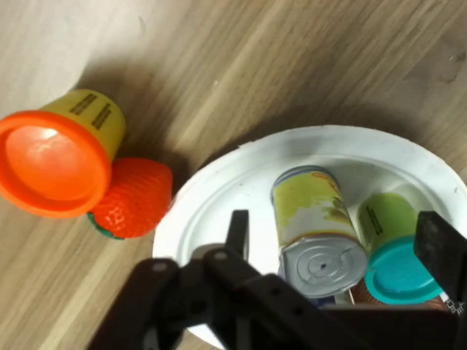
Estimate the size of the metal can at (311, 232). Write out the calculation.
True size ≈ 7.6 cm
Edges: (286, 171), (336, 293)
Size in pixels = √((336 - 286)² + (293 - 171)²) = 132 px
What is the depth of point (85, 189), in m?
0.163
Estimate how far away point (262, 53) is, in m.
0.185
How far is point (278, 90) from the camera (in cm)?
19.6
